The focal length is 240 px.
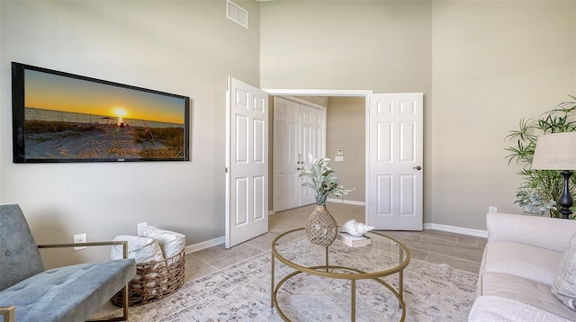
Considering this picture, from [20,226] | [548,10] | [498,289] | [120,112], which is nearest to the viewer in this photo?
[498,289]

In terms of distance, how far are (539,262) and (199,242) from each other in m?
2.74

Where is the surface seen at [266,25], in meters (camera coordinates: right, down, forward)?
(-0.29, -1.87, 3.35)

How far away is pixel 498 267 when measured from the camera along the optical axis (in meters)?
1.28

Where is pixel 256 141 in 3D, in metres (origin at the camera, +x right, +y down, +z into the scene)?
(-0.41, -0.25, 3.11)

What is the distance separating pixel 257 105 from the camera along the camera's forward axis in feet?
10.2

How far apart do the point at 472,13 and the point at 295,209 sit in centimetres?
415

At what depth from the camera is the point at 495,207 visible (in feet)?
10.1

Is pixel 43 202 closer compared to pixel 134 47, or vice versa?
pixel 43 202

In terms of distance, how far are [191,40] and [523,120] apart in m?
3.98

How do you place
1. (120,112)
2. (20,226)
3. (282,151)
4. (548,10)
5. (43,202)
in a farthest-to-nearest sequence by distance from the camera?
(282,151) > (548,10) > (120,112) > (43,202) > (20,226)

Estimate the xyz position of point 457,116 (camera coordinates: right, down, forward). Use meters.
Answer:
(2.32, -0.61, 3.32)

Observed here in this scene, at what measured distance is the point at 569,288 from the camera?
97cm

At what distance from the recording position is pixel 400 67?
3449 millimetres

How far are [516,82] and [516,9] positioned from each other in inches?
35.0

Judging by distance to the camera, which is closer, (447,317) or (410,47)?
(447,317)

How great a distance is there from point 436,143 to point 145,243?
3685 millimetres

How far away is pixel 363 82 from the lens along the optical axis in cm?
345

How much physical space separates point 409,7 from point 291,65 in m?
1.87

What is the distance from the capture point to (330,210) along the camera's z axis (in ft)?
16.2

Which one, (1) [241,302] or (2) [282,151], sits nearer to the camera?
(1) [241,302]

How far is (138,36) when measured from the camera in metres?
2.23

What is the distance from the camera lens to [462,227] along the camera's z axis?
331 cm
